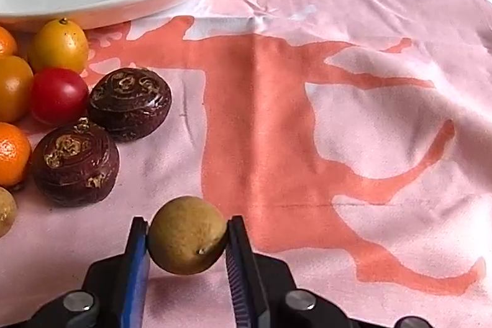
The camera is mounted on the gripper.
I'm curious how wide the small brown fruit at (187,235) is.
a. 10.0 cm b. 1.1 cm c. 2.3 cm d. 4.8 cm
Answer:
c
